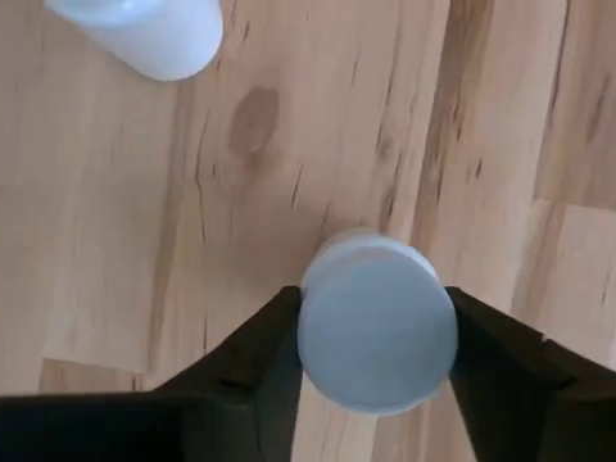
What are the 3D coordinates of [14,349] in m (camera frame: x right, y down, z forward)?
(-0.110, 0.045, 0.162)

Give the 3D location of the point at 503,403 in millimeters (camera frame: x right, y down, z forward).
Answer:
(34, 30, 70)

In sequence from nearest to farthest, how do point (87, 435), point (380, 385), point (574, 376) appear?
point (87, 435) → point (574, 376) → point (380, 385)

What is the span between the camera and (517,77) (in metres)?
0.151

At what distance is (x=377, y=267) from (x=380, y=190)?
0.074 m

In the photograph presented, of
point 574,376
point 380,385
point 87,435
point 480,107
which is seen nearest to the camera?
point 87,435

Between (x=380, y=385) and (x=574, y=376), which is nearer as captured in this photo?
(x=574, y=376)

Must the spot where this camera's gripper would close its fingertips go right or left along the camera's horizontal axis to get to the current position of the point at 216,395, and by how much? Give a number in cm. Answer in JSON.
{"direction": "left", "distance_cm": 3.0}

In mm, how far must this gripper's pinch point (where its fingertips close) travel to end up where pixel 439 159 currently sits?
72

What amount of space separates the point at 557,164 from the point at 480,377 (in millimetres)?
110

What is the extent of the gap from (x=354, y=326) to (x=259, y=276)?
0.077m

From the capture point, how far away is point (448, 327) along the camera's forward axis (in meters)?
0.085

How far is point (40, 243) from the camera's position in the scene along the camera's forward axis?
16.1cm

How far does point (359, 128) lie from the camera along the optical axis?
0.507 ft

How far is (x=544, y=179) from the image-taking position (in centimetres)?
15.2

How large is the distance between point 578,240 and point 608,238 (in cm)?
1.2

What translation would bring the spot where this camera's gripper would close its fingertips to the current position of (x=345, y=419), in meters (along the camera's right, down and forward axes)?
(-0.003, 0.053, 0.050)

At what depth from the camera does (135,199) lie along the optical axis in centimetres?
15.9

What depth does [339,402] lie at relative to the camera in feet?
0.284

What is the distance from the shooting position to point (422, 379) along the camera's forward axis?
0.086m

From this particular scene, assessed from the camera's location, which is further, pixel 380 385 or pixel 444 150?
pixel 444 150

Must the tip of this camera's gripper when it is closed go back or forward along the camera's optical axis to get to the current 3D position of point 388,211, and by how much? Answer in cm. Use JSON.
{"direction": "forward", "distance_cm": 4.7}

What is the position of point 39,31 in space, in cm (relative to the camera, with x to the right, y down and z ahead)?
(-9.9, -7.4, 16.0)

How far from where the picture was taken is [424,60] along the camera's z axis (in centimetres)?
15.3

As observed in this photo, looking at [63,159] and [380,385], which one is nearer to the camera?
[380,385]

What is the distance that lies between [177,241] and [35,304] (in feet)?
0.193
